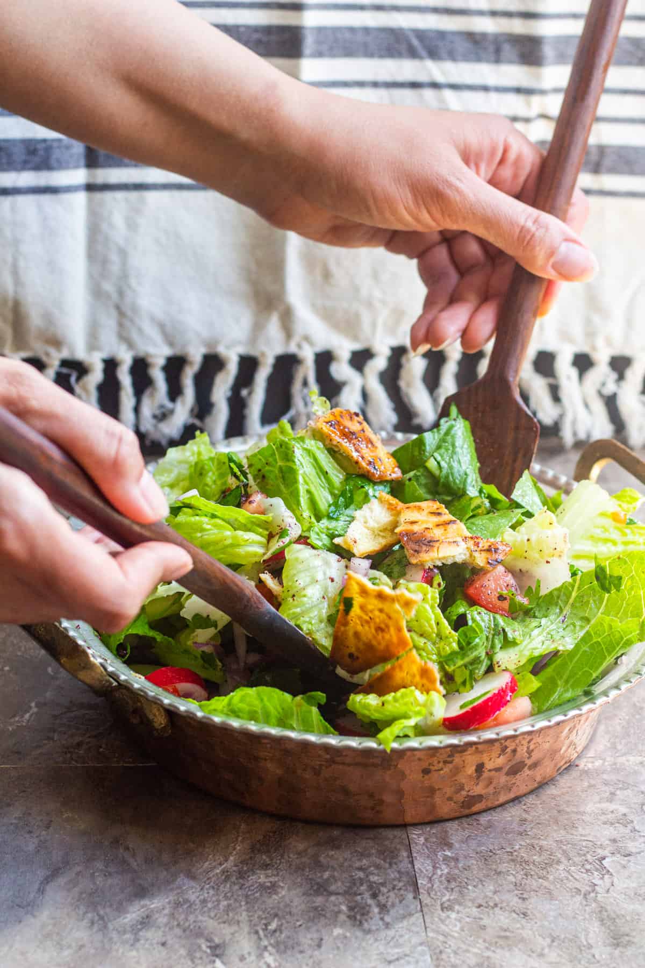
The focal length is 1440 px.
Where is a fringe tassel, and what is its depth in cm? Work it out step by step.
Pixel: (572, 400)
Opposite edges: (563, 349), (577, 440)
Size in pixels = √((577 - 563)² + (440 - 349)²) = 92 px
Real size ≈ 6.6 cm
Distance from the camera = focal length × real size / size in pixels = 1440 × 6.6 / 92 = 103.3 cm
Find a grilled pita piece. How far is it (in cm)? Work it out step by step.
Pixel: (444, 538)
Opposite edges: (399, 522), (503, 560)
Size in pixels = √((503 - 399)² + (560 - 522)²) = 111 px
Real size ≈ 4.9 cm
Distance from the camera = focal length × real size / size in pixels = 1440 × 4.9 / 111 = 63.6 cm
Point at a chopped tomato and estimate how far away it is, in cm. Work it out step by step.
Pixel: (491, 590)
Opposite edges: (464, 593), (516, 585)
Size in pixels = √((516 - 464)² + (593 - 585)²) = 53 px
Real size ≈ 2.4 cm
Distance from the camera = focal length × real size / size in pixels = 1440 × 2.4 / 53 = 65.2 cm
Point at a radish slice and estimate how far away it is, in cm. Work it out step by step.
Pixel: (480, 701)
Opposite edges: (444, 725), (515, 677)
Size in pixels = √((515 - 444)² + (725 - 677)²) = 86 px
Real size ≈ 3.5 cm
Distance from the camera = focal length × real size / size in pixels = 1440 × 3.5 / 86 = 58.6 cm
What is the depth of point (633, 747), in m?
0.69
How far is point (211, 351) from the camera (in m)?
1.00
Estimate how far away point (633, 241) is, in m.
1.03
